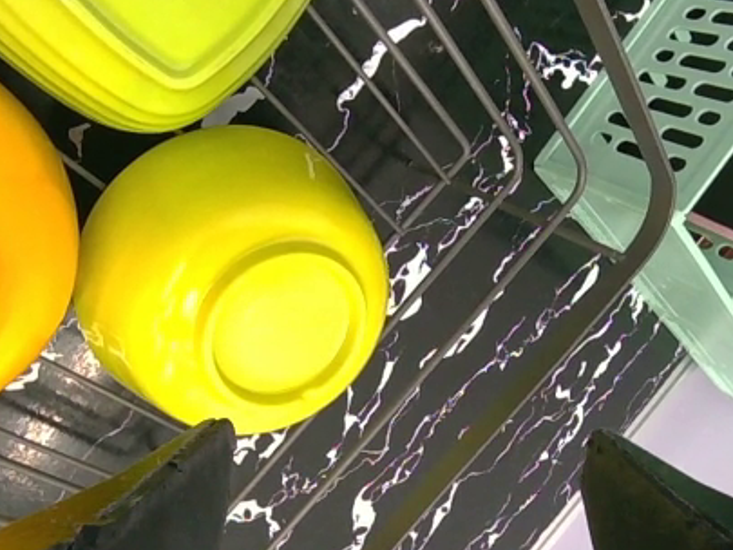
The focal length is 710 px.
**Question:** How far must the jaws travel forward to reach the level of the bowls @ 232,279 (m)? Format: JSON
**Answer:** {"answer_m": 0.070}

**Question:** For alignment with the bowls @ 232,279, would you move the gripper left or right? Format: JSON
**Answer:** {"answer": "left"}

